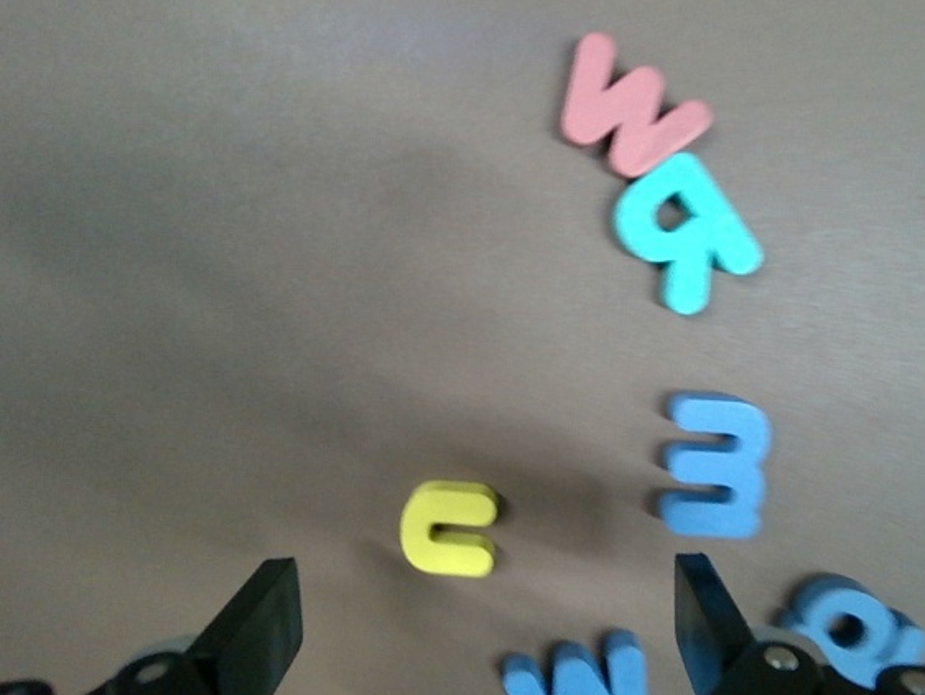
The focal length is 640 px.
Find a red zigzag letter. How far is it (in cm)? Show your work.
Position in the image: (601, 107)
Edges: (571, 75), (678, 150)
Span in the image = sqrt((678 - 571)^2 + (150 - 75)^2) = 131 px
True span: about 3.1 cm
Distance = focal length * true span / span in the image = 640 * 3.1 / 131 = 15.1 cm
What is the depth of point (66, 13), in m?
0.159
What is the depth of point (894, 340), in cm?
16.5
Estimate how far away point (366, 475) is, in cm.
17.3
